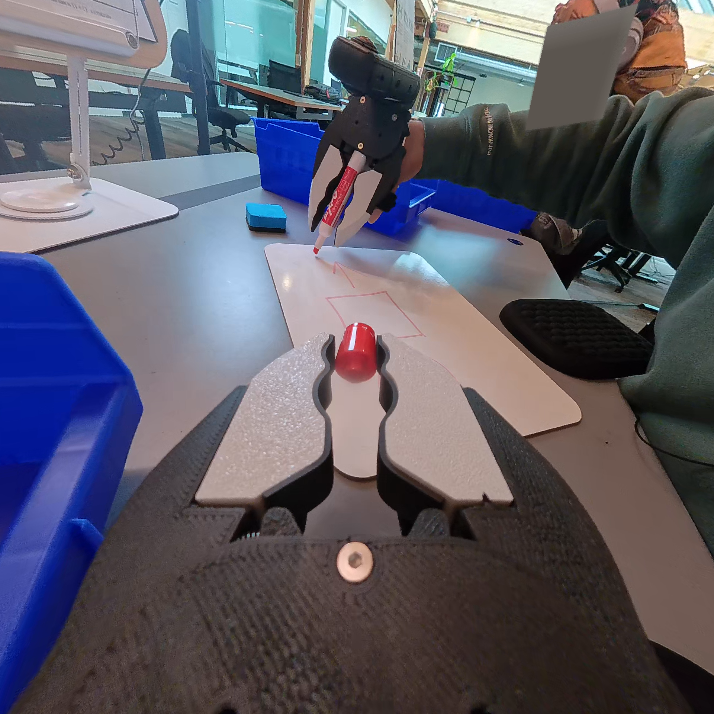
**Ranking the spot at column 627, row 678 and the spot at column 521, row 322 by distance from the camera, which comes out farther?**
the spot at column 521, row 322

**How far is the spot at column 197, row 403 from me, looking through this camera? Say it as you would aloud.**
one hundred ninety millimetres

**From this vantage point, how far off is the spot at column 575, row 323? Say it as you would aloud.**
three hundred forty-nine millimetres

